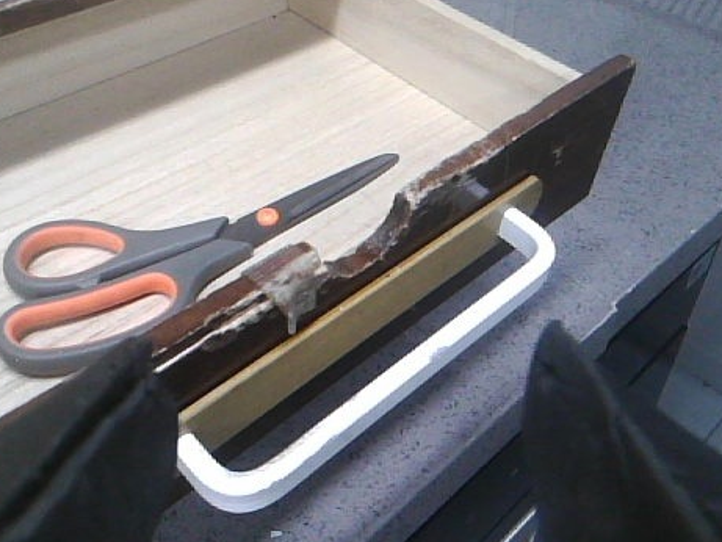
[request] How much further away from here is pixel (429,231) than pixel (32,502)?
[A] 4.1 inches [B] 7.7 inches [C] 14.4 inches
[reply] B
[request] Would you say pixel (198,163) is behind pixel (610,213), depth-wise, from the camera's view?
[A] No [B] Yes
[reply] A
[request] How far does the camera sit from pixel (237,538)?
[A] 14.2 inches [B] 20.1 inches
[reply] A
[request] Camera-to-pixel (93,169) range?
[A] 14.3 inches [B] 23.1 inches [C] 8.9 inches [D] 5.5 inches
[reply] A
[request] At what distance from the camera does pixel (148,124) appear?
[A] 15.3 inches [B] 9.9 inches [C] 23.7 inches [D] 6.4 inches
[reply] A
[request] What's the straight distance from pixel (148,124) over to pixel (198,163)?
[A] 0.8 inches [B] 1.6 inches
[reply] B
